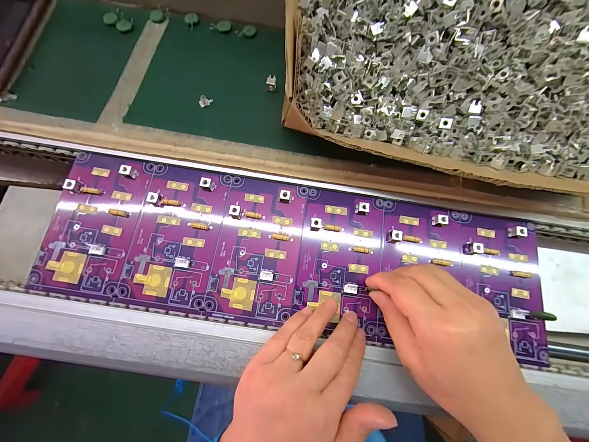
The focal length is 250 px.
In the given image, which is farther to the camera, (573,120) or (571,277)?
(571,277)

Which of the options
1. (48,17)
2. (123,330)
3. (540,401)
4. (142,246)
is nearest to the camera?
(540,401)

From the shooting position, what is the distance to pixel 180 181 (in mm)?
267

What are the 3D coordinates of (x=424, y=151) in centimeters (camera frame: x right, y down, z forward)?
(12.7, -6.8, 24.3)

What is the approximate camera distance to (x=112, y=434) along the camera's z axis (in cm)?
90.6

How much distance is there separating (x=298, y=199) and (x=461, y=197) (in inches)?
6.84

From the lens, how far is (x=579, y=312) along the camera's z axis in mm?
296

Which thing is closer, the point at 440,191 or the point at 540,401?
the point at 540,401

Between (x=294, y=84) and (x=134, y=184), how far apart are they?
0.194 meters

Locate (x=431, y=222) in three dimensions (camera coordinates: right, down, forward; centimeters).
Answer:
(14.8, 0.2, 26.8)

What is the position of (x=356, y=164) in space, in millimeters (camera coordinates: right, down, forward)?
(66, -61, 264)

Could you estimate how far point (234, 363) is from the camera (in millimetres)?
217

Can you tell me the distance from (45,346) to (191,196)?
179mm

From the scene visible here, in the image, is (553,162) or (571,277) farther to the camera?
(571,277)

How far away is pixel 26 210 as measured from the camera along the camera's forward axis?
1.225ft

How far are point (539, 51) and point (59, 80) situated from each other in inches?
20.62

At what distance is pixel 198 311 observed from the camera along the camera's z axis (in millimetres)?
237

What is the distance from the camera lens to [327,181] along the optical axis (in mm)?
263

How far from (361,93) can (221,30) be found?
19.7 cm

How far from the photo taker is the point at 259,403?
7.23 inches

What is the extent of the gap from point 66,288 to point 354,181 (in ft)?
1.003

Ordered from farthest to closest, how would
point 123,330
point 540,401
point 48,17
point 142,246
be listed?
point 48,17
point 142,246
point 123,330
point 540,401

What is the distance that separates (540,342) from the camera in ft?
0.793
